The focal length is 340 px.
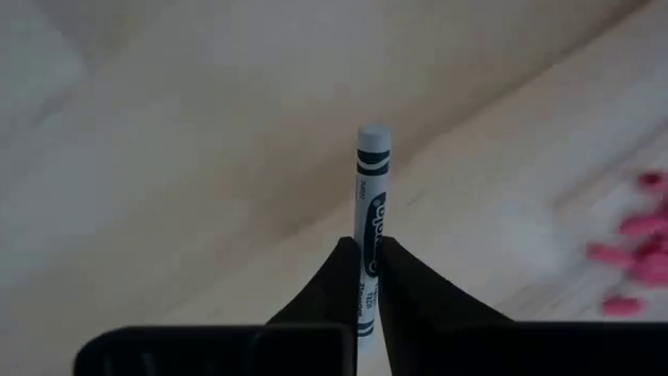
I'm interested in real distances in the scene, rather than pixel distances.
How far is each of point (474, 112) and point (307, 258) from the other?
105mm

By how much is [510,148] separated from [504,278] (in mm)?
77

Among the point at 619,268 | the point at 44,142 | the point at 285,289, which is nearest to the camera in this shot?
the point at 44,142

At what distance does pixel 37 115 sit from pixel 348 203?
4.59 inches

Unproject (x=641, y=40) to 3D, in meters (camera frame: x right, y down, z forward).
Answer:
(0.166, -0.080, 0.184)

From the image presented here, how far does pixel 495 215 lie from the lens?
0.606 feet

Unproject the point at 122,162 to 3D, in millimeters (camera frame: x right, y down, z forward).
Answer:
(-76, -9, 123)

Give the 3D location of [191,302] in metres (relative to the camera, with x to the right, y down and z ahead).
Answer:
(-0.060, 0.048, 0.145)

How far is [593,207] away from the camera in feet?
0.68

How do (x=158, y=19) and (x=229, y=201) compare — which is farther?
(x=229, y=201)

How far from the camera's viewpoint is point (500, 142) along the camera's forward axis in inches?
6.80

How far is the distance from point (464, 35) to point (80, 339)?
8.00 inches

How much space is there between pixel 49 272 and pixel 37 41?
0.261ft

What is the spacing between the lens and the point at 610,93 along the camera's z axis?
18.7 centimetres

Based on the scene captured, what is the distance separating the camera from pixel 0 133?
0.362 feet

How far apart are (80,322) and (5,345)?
24 millimetres

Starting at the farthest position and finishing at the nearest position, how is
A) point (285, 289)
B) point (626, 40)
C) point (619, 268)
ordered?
point (619, 268) → point (626, 40) → point (285, 289)

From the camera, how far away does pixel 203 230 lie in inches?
5.45

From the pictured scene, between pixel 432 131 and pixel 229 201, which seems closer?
pixel 229 201

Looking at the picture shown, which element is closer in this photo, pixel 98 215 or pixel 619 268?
pixel 98 215

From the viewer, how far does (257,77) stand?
13.0 centimetres

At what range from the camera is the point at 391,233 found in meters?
0.17

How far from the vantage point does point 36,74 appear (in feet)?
0.36
